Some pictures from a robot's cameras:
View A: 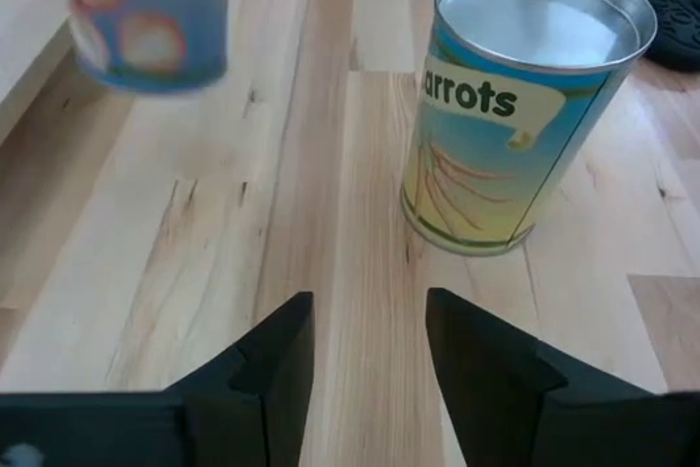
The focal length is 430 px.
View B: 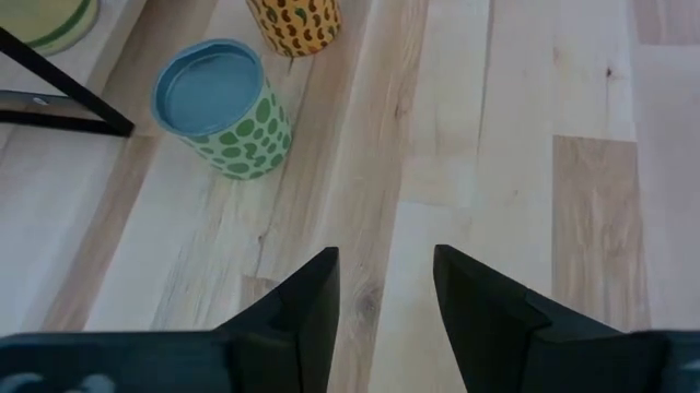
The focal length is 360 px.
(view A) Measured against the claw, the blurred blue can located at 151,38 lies left.
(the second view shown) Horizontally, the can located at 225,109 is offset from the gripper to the left.
